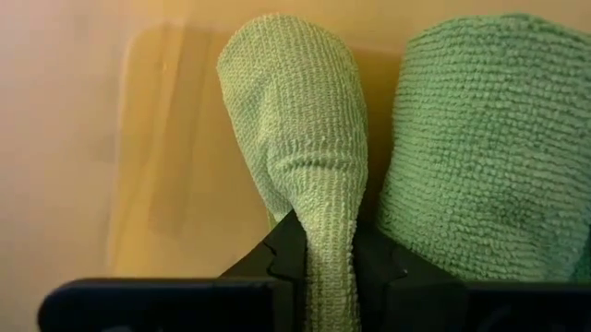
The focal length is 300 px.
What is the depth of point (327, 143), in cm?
8.7
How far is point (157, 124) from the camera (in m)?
0.125
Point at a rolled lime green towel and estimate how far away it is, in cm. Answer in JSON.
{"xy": [295, 110], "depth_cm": 9.0}
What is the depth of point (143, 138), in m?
0.127
